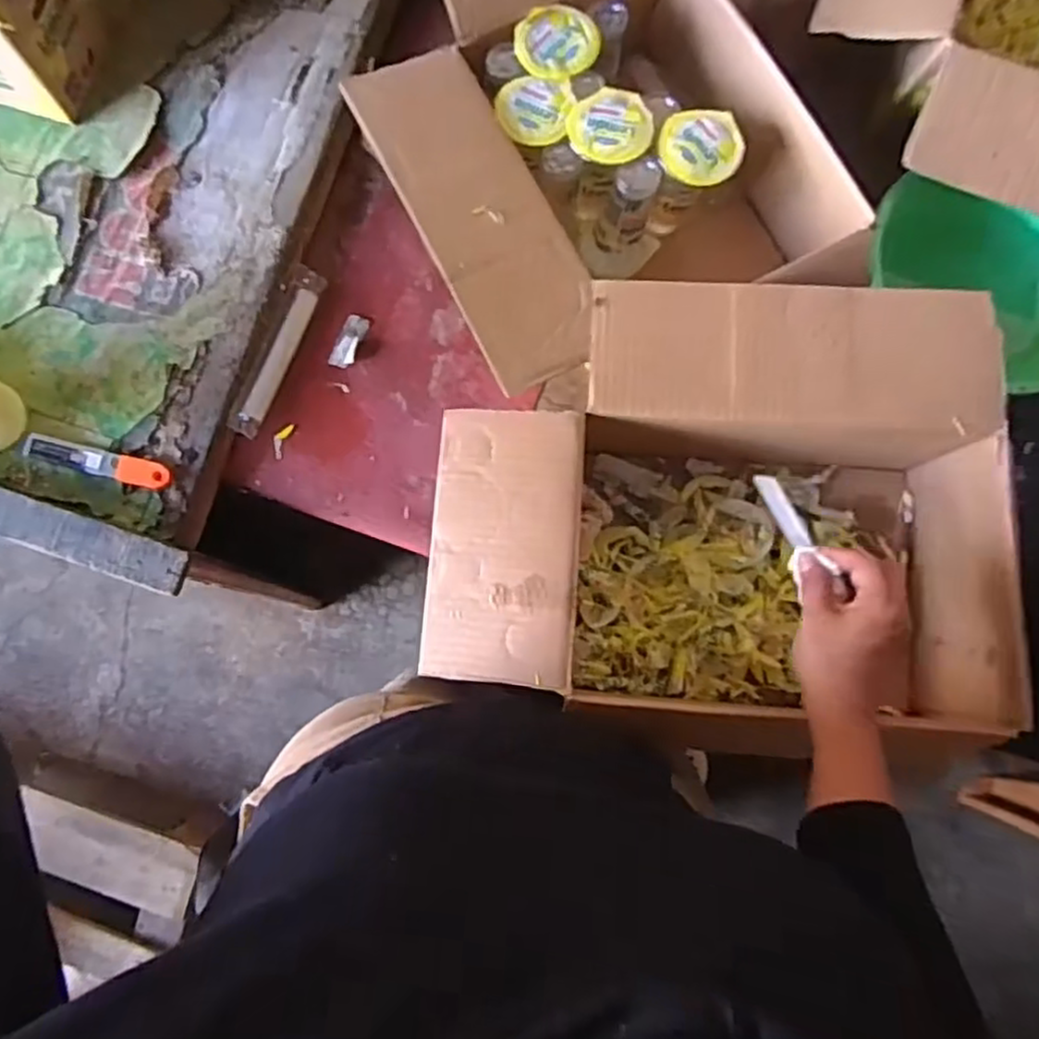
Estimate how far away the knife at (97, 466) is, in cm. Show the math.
Opposite edges: (22, 446), (173, 480)
Actual span parallel to the image plane ≈ 15.5 cm
Span in the image = √((173 − 22)² + (480 − 446)²) = 155 px
Focal length ≈ 720 px
Distance = focal length × actual span / span in the image = 720 × 15.5 / 155 = 72.0 cm
